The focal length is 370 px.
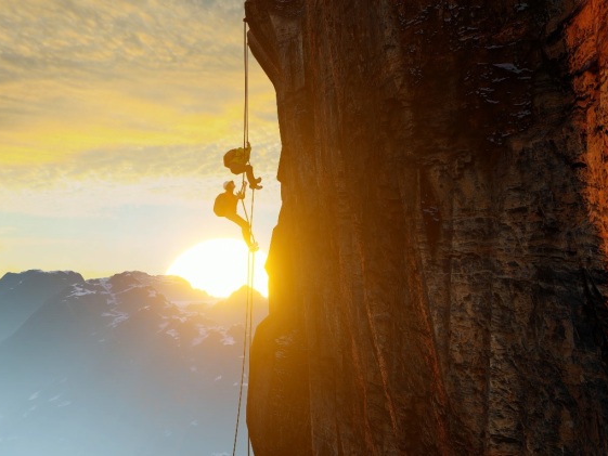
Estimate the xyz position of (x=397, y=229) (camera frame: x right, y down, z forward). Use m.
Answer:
(1.95, 0.02, 7.58)

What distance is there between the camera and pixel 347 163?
8779 mm

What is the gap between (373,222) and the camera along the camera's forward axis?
8.12m

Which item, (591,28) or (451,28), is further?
(451,28)

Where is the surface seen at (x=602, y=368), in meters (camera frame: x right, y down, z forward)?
(3.86, 1.82, 4.55)

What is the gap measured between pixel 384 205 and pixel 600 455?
16.9 ft

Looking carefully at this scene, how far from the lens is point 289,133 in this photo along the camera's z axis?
1203cm

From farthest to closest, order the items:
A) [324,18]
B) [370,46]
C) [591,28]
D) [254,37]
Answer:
[254,37] > [324,18] > [370,46] > [591,28]

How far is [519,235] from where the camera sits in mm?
5452

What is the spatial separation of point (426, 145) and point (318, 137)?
155 inches

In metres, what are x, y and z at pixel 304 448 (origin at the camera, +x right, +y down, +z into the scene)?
(0.04, 8.80, 14.74)

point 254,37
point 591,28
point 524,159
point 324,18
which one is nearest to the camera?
point 591,28

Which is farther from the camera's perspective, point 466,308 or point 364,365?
point 364,365

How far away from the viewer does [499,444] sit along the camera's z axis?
18.1 ft

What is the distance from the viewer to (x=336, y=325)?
9.89 meters

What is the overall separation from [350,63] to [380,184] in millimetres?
2799

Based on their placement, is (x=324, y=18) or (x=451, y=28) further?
(x=324, y=18)

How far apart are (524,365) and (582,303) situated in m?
1.26

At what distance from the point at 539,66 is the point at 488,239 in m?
2.77

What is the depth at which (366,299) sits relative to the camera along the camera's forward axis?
325 inches

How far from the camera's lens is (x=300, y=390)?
602 inches

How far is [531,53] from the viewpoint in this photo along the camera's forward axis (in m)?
5.55

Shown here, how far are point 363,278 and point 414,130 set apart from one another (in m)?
3.45
